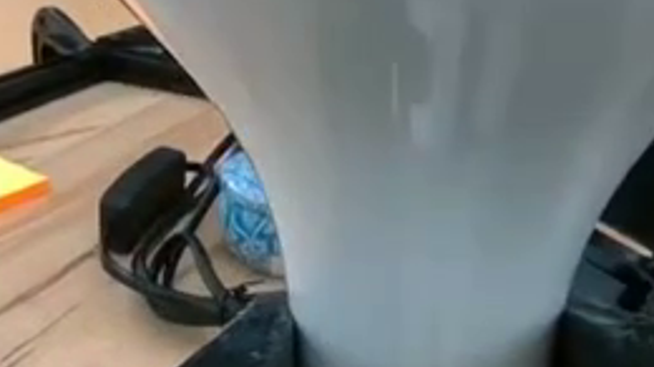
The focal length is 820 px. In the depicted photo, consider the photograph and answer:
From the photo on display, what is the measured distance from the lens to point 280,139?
0.080 meters

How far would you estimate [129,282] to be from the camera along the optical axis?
302mm

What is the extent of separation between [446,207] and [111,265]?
0.821ft

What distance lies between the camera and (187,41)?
0.078m

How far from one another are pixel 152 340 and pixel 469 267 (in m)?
0.230

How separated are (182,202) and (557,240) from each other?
0.865ft

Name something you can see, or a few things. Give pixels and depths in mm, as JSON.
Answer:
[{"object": "bulb", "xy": [471, 69], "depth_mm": 69}]

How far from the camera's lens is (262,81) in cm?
7.6

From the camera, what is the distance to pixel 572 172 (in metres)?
0.078

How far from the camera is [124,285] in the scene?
32.8 centimetres

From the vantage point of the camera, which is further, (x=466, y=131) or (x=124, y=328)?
(x=124, y=328)

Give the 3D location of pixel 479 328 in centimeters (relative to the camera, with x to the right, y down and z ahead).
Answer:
(1.6, 1.6, 8.6)

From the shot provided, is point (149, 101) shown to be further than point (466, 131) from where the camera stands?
Yes

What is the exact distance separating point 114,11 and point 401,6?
75.6 cm

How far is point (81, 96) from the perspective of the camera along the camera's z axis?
53.7 centimetres

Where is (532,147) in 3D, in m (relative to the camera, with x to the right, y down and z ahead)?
(0.019, -0.003, 0.075)

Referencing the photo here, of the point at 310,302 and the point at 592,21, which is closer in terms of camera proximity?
the point at 592,21

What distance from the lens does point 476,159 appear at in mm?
75
